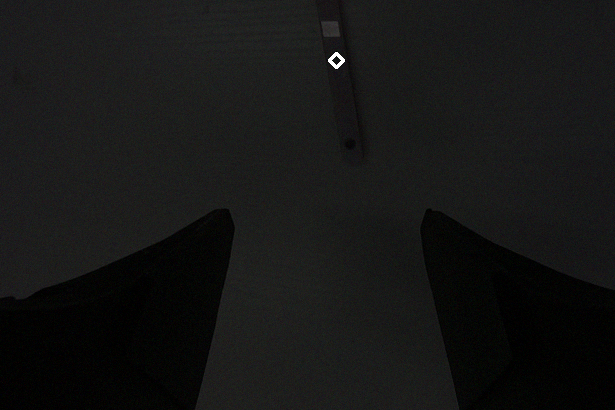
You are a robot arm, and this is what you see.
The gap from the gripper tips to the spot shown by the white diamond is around 9.9 cm.
